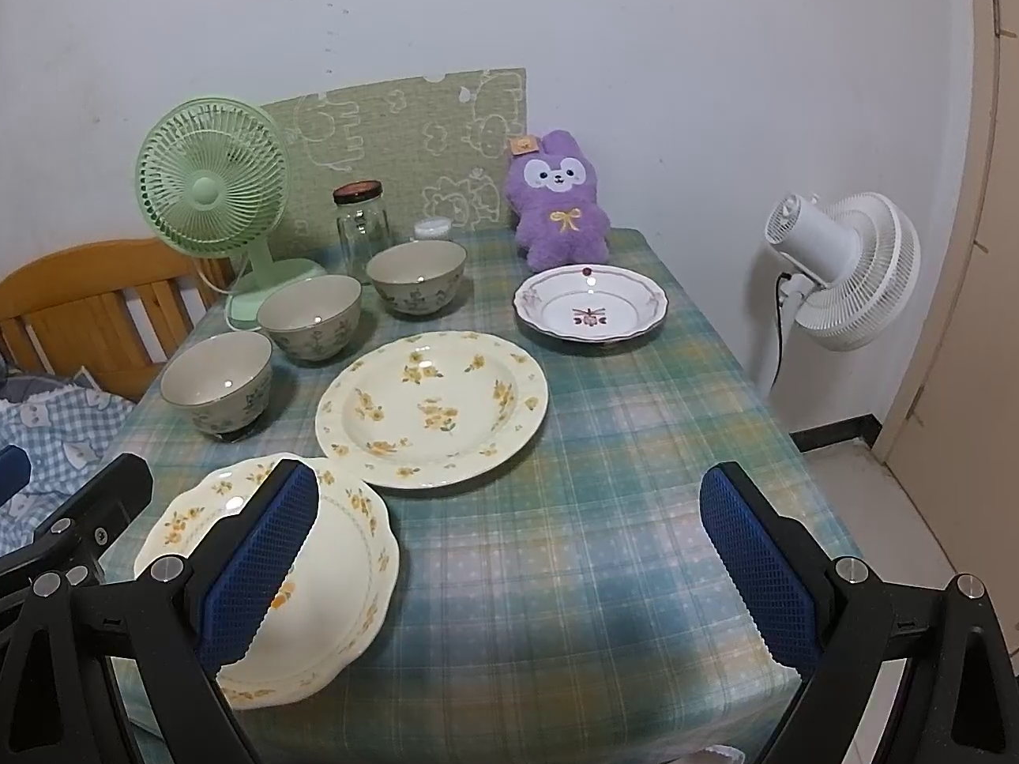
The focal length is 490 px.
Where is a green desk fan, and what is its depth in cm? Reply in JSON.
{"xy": [210, 178], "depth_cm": 48.0}
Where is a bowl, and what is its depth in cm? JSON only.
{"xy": [425, 284], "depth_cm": 53.7}
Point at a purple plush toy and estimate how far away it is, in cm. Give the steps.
Pixel: (552, 185)
Endpoints: (516, 212), (596, 192)
Size in pixels = sqrt((596 - 516)^2 + (212 - 192)^2) = 82 px
Actual size: about 11.9 cm
Distance = focal length * actual size / size in pixels = 490 * 11.9 / 82 = 71.1 cm
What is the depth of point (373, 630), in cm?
23.3
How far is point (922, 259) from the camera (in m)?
0.867
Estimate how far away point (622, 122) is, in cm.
72.1
